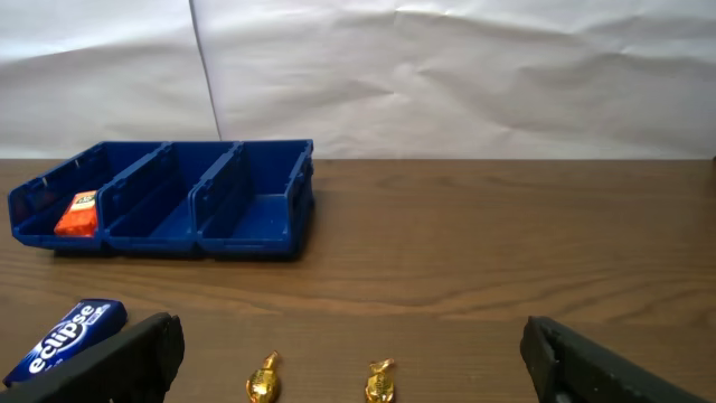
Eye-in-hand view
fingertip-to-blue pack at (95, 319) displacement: Left 21.5 centimeters, down 14.9 centimeters, forward 13.9 centimeters
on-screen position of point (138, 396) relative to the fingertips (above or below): Below
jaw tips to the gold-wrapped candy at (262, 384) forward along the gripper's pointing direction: 9.3 centimeters
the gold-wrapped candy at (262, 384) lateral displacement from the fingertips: Left 6.9 centimeters
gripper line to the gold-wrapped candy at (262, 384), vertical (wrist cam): Down 16.1 centimeters
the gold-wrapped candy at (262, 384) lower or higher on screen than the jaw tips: Lower
